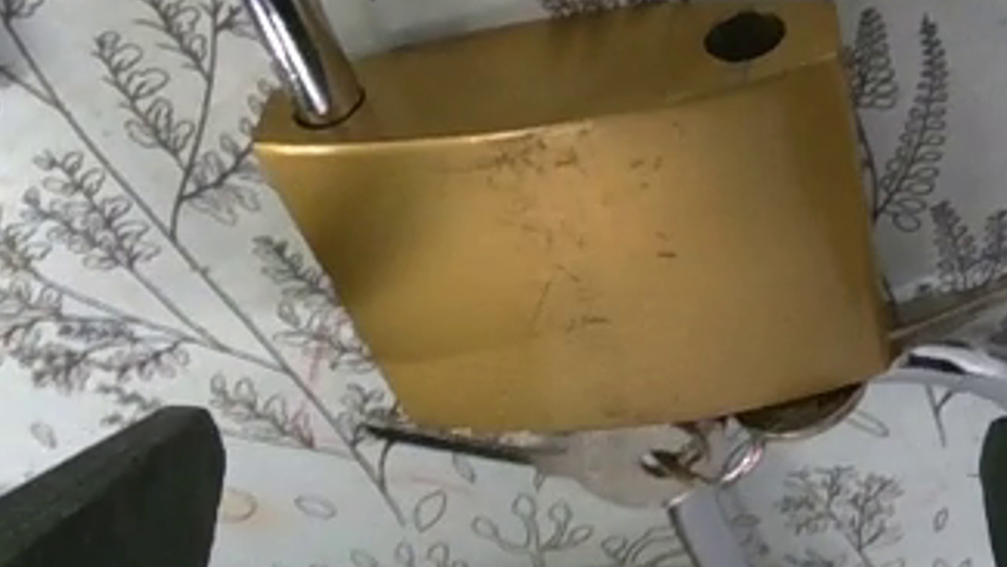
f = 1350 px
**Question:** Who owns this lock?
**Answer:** I can't tell who owns it from the photo.

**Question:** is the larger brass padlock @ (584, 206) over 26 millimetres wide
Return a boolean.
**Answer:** True

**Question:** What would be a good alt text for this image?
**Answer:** Close-up of an open brass-coloured padlock on a white botanical-print surface.

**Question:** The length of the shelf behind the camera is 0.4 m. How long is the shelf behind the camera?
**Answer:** 0.4 m

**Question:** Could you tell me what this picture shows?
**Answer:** A gold-coloured padlock with an open metal shackle lies on a white surface printed with dark leafy sprigs, with a key and metal rings at its lower edge and dark gripper fingers at the sides of the view.

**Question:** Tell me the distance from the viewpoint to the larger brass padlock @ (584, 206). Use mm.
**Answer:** 128

